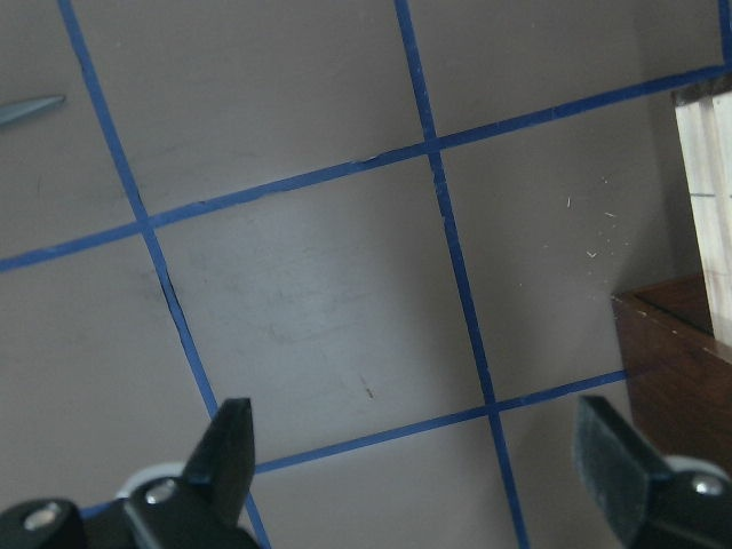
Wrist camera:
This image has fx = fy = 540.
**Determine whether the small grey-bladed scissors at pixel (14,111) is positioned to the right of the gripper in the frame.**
nope

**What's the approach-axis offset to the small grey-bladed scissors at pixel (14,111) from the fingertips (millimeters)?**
262 mm

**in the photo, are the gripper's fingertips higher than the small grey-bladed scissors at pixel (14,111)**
nope

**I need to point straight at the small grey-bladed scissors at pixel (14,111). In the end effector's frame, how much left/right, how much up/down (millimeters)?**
289 mm left, 107 mm up

